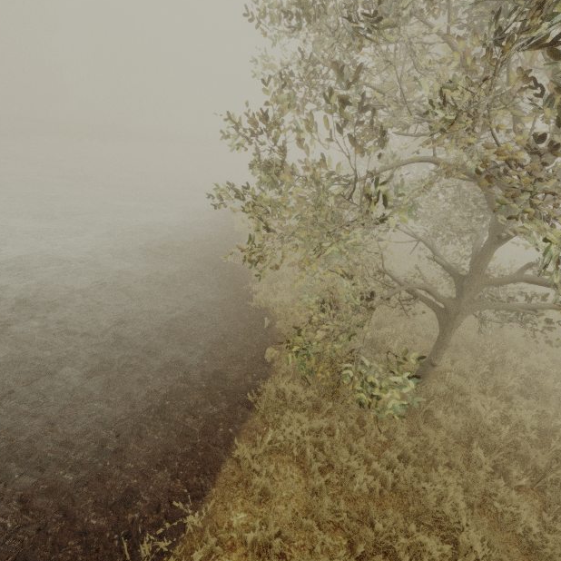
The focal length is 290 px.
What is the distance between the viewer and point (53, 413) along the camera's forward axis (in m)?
4.61

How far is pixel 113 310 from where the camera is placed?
721 centimetres

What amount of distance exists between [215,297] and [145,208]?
9.04m

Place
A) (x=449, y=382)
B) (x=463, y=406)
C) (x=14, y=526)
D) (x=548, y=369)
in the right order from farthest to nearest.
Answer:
(x=548, y=369) → (x=449, y=382) → (x=463, y=406) → (x=14, y=526)

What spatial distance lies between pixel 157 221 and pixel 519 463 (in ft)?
47.3

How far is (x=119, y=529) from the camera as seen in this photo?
138 inches

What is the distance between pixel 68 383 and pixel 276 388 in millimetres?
3738

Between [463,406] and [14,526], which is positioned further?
[463,406]

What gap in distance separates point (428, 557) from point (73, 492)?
4.51 metres

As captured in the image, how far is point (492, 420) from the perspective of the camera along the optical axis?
19.1 feet

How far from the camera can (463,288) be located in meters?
5.76

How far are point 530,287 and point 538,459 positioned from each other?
42.6 ft

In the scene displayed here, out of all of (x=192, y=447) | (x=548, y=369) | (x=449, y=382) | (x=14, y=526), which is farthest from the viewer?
(x=548, y=369)

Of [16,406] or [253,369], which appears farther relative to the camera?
[253,369]

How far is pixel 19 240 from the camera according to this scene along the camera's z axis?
941 cm

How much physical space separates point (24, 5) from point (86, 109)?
459 inches

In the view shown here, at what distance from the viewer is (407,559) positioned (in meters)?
3.39

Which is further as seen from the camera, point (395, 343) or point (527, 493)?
point (395, 343)

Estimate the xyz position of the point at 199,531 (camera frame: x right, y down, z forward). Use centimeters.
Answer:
(-104, 320, 365)

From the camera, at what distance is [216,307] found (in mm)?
8201

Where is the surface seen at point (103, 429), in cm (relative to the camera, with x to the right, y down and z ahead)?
(-282, 237, 454)

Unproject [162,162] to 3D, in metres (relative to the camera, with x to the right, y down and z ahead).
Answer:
(-11.84, -11.89, 29.14)

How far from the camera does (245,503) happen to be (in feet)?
13.2
